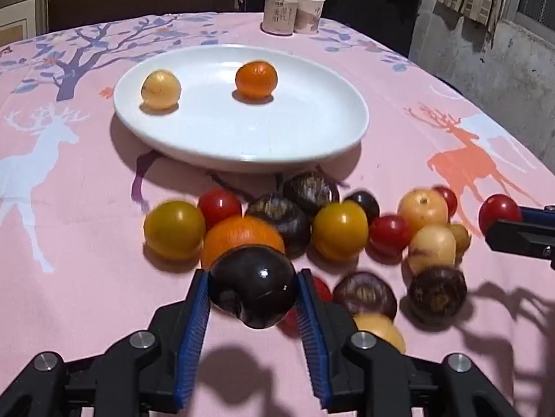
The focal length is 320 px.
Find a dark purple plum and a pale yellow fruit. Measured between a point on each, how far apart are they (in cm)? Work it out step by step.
Dark purple plum: pixel (254, 293), depth ≈ 10.5 cm
Pale yellow fruit: pixel (160, 91), depth ≈ 29.2 cm
Offset in the image plane ≈ 16.2 cm
Depth offset = 29.2 - 10.5 = 18.7 cm
Straight-line distance = √(offset in the image plane² + depth offset²) = √(16.2² + 18.7²) = 24.7 cm
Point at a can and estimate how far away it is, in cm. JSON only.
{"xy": [280, 11], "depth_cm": 56.5}
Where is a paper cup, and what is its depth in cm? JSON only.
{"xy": [309, 13], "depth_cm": 59.4}
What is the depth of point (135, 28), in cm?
56.6
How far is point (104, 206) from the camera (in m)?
0.225
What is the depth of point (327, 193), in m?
0.229
